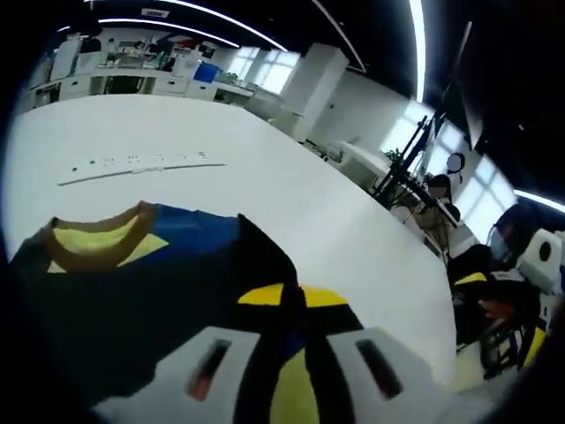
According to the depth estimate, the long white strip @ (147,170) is 202 mm from the camera.
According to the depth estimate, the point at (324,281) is 202 mm from the camera.
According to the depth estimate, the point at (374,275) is 254 mm from the camera.
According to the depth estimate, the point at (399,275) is 285 mm from the camera.
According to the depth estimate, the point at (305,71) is 3518 mm from the camera.
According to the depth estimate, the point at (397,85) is 3380 mm from the camera.
